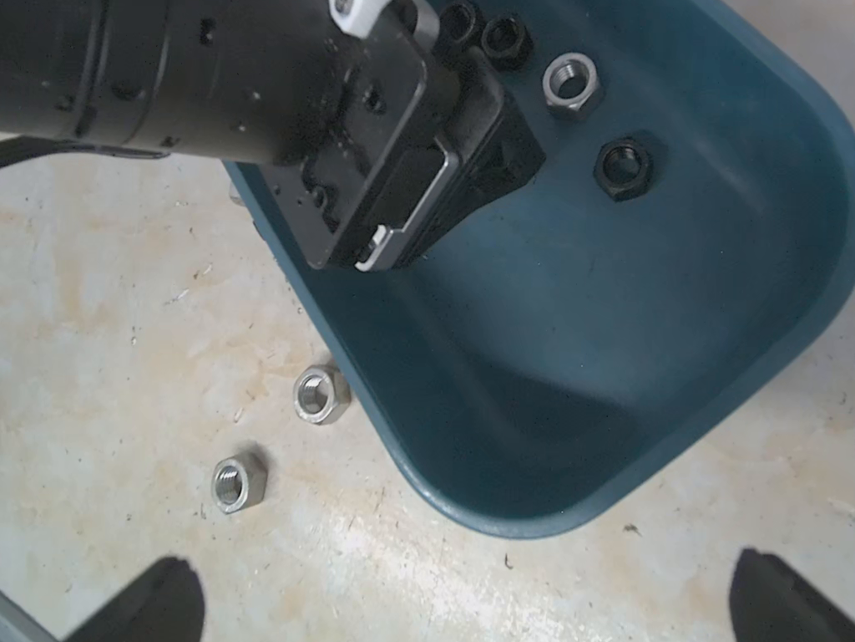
(1) What is the forward (approach-axis) distance from the jaw tips to the box at <589, 337>?
Solution: Around 0.125 m
(2) What's the left-right separation from the fingertips to the box at <589, 337>?
Solution: 0.047 m to the right
